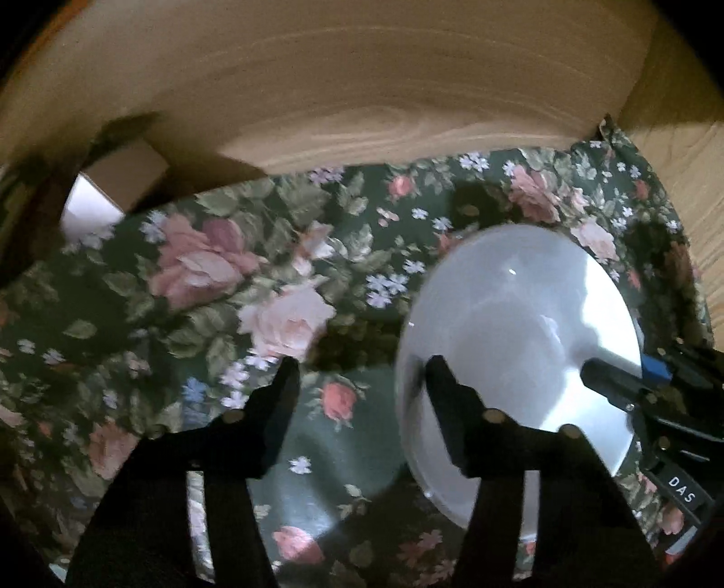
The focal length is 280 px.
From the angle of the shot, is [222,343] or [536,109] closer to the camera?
[222,343]

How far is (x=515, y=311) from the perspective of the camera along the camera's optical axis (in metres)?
0.14

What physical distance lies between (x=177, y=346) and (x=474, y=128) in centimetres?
26.5

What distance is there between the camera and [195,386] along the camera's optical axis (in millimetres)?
128

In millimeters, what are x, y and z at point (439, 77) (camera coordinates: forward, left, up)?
(138, -51, 142)

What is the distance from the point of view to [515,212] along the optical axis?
20.3 centimetres

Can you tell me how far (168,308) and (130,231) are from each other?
0.05 metres

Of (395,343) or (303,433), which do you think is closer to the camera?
(303,433)

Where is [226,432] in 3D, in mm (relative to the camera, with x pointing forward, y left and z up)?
(67, 40, -41)

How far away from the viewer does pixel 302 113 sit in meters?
0.14

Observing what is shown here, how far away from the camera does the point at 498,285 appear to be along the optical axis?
13.3 cm

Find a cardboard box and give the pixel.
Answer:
(116,180)

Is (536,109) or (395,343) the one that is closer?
(395,343)

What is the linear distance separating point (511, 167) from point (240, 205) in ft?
0.74

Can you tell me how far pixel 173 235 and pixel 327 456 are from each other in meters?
0.13

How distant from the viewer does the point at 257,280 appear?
0.521ft

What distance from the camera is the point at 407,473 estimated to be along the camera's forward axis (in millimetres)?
115

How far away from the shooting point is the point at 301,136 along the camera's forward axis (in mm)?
160
